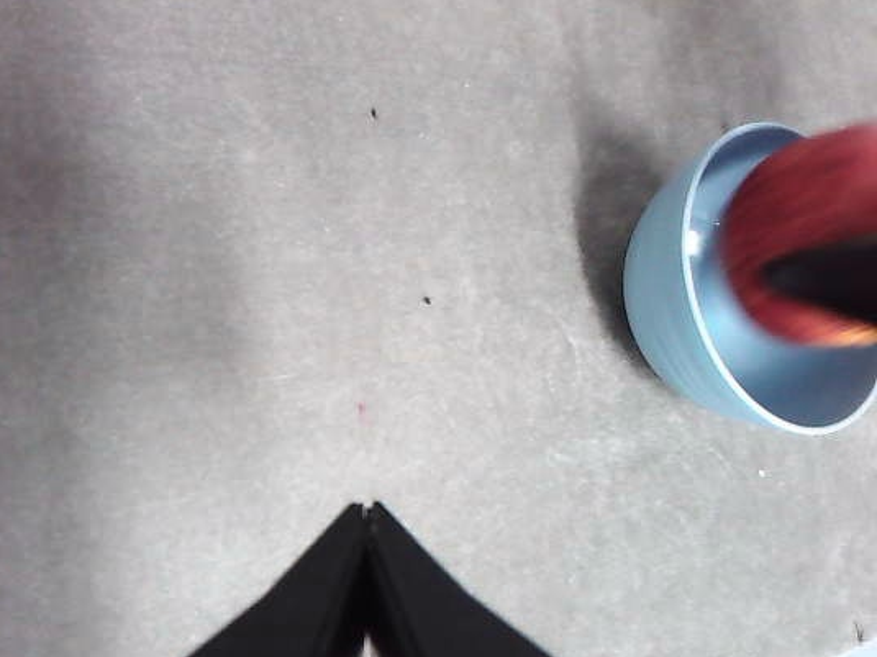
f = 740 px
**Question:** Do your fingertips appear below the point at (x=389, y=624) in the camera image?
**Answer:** no

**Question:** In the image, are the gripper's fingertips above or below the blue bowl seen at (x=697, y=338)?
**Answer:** below

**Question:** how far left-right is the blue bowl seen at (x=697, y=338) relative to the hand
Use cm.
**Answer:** 11 centimetres right

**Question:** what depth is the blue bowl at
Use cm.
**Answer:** 26 centimetres

